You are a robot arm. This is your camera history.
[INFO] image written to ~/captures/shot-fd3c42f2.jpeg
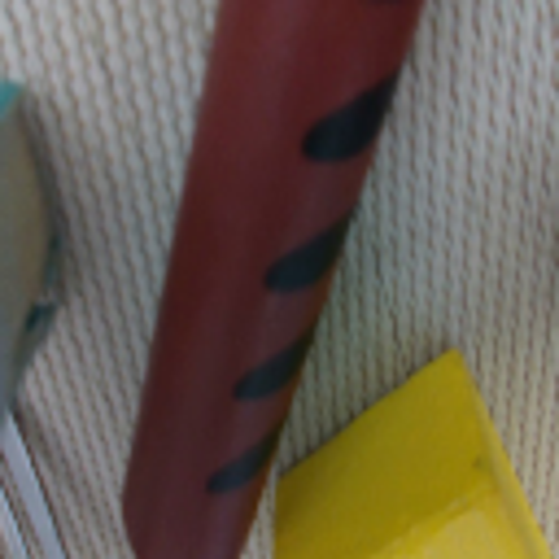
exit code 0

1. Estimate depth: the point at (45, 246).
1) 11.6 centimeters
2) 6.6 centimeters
2
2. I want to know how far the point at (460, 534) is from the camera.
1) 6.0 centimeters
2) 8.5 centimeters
1
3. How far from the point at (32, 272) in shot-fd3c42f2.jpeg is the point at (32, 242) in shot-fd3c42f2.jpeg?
0.3 centimeters
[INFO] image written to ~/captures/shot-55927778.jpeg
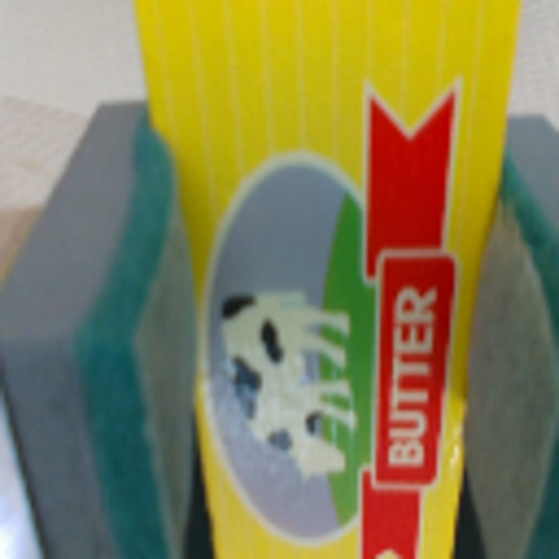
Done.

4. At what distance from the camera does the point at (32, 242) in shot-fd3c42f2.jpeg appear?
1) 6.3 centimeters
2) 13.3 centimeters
1
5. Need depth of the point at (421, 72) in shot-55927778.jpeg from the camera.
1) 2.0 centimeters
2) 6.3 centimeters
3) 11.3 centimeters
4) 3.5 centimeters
2
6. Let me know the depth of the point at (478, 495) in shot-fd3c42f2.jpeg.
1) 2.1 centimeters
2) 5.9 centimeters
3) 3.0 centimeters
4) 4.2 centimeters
2
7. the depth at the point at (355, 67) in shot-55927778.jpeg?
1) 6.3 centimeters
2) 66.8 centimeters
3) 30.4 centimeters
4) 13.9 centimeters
1
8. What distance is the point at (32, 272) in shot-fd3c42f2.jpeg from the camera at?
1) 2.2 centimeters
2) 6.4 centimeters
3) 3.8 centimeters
2
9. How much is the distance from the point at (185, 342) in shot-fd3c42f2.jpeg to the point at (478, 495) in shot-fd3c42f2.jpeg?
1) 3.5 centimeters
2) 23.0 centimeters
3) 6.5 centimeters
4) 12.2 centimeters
1
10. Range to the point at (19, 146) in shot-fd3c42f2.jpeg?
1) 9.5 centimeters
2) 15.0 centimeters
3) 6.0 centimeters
3
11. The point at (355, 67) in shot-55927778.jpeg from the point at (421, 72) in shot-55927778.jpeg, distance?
0.8 centimeters
